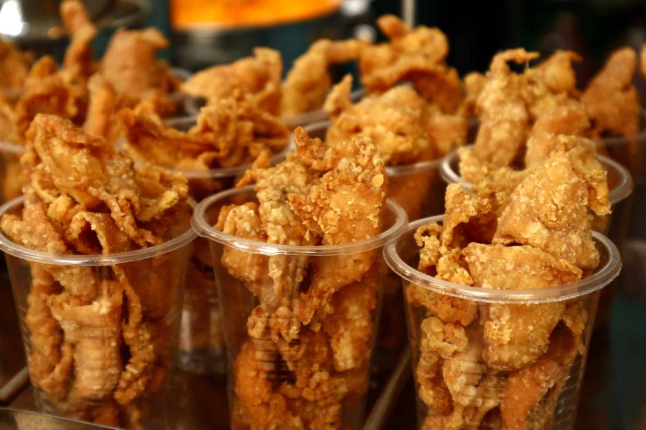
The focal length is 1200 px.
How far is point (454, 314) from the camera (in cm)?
48.9
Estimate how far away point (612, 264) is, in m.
0.50
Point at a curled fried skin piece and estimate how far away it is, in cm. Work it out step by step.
Location: (340, 211)
Opposite edges: (308, 321), (353, 137)
Span in pixels = sqrt((353 - 308)^2 + (321 - 137)^2) = 189 px
True span ≈ 8.1 cm
Distance from the camera = focal length * true span / span in pixels = 1200 * 8.1 / 189 = 51.4 cm
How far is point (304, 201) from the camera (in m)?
0.52
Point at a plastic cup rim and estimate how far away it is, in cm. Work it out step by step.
Location: (506, 294)
Opposite edges: (392, 269), (610, 280)
Span in pixels = sqrt((610 - 392)^2 + (280 - 269)^2) = 218 px
True span ≈ 8.8 cm
Distance from the camera = focal length * true span / span in pixels = 1200 * 8.8 / 218 = 48.4 cm
